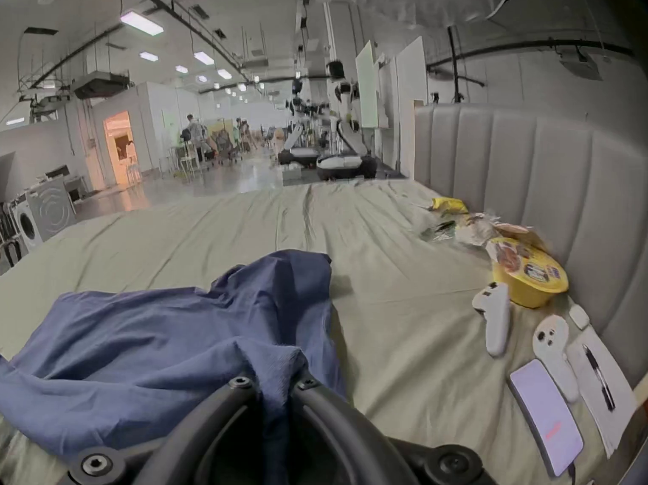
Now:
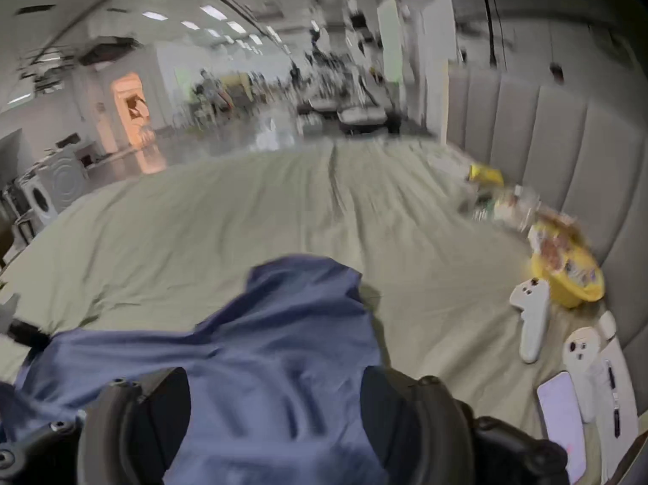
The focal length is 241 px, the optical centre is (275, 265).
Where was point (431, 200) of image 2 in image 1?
[395, 229]
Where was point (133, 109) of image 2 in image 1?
[121, 149]
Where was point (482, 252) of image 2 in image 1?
[443, 268]
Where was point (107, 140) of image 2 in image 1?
[95, 177]
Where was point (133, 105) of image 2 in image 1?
[122, 145]
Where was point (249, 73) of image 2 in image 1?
[234, 120]
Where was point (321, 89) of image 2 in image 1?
[302, 137]
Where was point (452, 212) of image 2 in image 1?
[415, 237]
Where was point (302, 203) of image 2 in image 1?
[278, 236]
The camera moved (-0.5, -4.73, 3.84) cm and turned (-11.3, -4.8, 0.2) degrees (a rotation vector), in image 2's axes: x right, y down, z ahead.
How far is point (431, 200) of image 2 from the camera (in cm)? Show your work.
Match in image 1: (395, 229)
Lens distortion: too large to triangulate
Estimated depth ≈ 43.9 cm
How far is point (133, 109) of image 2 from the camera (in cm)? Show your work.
Match in image 1: (121, 149)
Lens distortion: too large to triangulate
Estimated depth ≈ 536.5 cm
